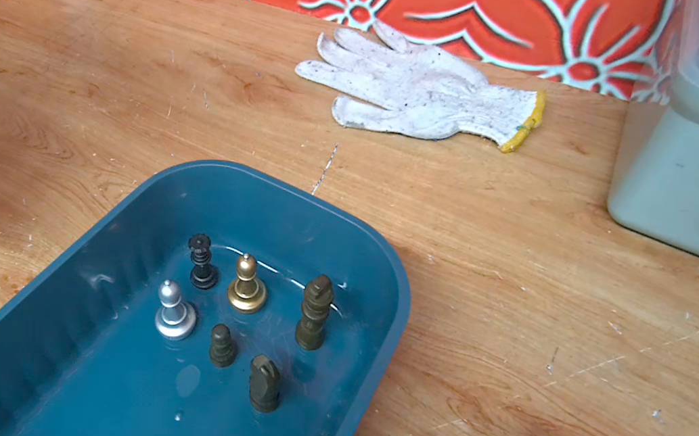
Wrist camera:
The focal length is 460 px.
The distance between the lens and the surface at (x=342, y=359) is 27.5 cm.
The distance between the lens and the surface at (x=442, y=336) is 30.3 cm.
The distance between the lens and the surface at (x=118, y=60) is 46.5 cm.
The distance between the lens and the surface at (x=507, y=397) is 28.4 cm.
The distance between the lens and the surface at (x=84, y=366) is 23.9 cm.
